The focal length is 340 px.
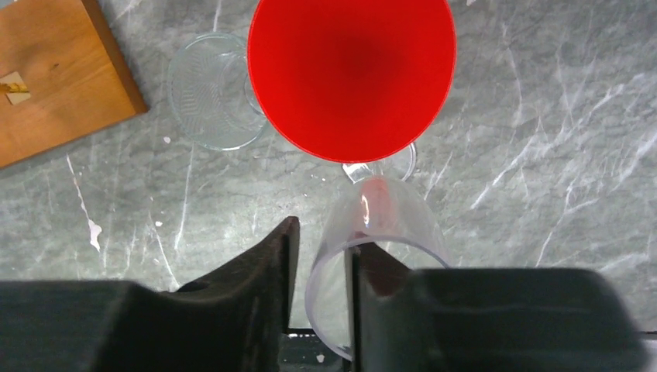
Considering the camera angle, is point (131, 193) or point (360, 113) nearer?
point (360, 113)

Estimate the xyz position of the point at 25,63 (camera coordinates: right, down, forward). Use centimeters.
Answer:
(-27.9, -10.9, 30.0)

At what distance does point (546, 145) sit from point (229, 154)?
0.287m

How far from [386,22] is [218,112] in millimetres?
216

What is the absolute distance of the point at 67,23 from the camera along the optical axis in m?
0.285

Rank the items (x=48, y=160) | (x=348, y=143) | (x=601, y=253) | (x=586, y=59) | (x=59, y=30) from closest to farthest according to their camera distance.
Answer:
(x=348, y=143)
(x=586, y=59)
(x=59, y=30)
(x=601, y=253)
(x=48, y=160)

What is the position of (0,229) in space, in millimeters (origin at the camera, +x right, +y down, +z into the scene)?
(-388, 53, 386)

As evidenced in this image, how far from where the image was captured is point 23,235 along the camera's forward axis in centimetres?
38.5

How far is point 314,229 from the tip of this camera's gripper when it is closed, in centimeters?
19.1

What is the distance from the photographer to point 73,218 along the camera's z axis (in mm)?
370

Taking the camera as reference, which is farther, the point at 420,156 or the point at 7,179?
the point at 7,179

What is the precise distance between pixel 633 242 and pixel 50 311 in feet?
1.339

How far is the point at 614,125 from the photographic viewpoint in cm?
27.7

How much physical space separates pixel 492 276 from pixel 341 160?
0.364 feet

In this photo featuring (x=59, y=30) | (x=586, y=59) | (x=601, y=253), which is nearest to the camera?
(x=586, y=59)

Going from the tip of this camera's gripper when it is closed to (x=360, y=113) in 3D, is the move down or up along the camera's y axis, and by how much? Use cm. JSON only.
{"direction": "up", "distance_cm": 5.1}

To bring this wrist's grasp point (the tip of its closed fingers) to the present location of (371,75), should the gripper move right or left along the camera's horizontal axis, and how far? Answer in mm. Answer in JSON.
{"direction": "right", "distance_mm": 23}

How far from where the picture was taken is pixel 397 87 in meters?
0.149

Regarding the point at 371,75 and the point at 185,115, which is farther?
the point at 185,115

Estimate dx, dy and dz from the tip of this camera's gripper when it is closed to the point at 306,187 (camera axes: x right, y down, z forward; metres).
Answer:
(-0.021, -0.016, 0.176)

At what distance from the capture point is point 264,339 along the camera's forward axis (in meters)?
0.080

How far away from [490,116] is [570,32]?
0.276ft

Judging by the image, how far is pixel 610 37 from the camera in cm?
25.9

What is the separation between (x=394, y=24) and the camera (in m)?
0.139

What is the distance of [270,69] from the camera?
0.463 feet

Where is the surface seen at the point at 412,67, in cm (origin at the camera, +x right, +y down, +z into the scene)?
(3.3, -5.0, 14.3)

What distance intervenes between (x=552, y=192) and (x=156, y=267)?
413 millimetres
